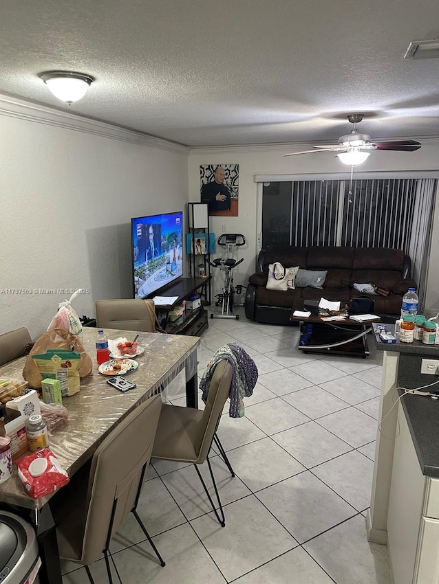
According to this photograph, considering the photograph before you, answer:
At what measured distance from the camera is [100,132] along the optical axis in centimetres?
370

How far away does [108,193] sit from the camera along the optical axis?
154 inches

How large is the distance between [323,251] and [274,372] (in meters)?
2.34

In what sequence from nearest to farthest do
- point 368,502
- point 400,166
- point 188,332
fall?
point 368,502 < point 188,332 < point 400,166

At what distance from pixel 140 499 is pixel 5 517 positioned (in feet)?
3.42

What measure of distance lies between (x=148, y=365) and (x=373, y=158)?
4.61 metres

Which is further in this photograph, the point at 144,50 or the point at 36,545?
the point at 144,50

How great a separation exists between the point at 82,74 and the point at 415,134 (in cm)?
425

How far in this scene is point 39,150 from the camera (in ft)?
9.93

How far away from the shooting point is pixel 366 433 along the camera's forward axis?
2.99 metres

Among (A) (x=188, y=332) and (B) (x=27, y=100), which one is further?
(A) (x=188, y=332)

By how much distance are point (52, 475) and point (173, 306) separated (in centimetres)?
272

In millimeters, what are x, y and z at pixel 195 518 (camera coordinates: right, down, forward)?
(-137, 1269, 2224)

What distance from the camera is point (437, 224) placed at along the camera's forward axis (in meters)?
5.40

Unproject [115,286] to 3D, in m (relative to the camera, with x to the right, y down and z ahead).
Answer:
(-1.08, -0.06, 4.11)

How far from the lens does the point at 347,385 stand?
12.3 ft

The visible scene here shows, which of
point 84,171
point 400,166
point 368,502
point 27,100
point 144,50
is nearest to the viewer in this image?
point 144,50

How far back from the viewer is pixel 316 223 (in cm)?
591

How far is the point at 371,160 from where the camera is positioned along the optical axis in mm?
5459

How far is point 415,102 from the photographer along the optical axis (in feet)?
9.86

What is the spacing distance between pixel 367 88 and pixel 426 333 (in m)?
1.70

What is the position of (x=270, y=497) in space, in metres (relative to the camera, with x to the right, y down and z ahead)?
(0.30, 1.23, 2.37)

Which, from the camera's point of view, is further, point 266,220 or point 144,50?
point 266,220
